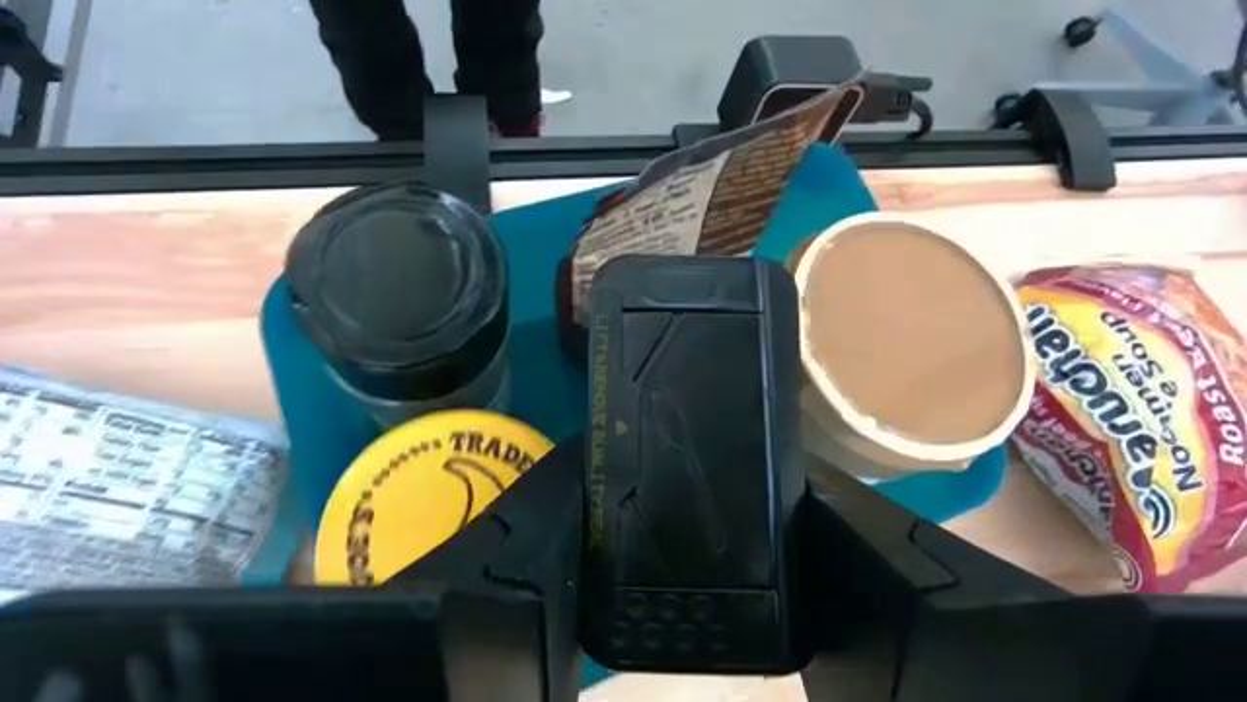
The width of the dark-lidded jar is 4.1cm.
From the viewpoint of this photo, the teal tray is 15.3cm away.
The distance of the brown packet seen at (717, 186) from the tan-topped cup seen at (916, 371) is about 6.4cm.
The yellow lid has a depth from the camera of 10.8cm.
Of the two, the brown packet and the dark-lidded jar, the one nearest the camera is the dark-lidded jar.
